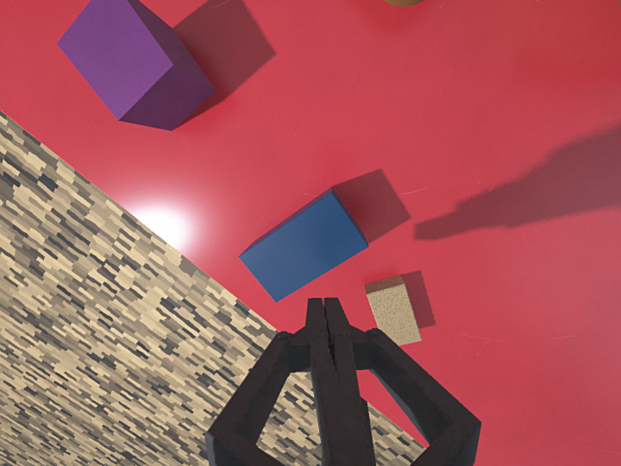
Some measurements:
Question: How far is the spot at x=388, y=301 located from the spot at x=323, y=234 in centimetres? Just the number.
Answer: 8.9

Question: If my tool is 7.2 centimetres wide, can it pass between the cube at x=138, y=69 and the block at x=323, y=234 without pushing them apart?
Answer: yes

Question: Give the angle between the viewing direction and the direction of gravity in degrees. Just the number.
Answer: 17

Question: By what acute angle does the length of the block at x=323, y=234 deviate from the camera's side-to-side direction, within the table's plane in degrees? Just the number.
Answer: 36

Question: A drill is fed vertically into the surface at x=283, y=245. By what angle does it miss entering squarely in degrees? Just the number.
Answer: 0

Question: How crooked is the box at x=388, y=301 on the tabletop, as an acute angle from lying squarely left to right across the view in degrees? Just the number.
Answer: 69

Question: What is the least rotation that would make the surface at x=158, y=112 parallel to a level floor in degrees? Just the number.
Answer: 90

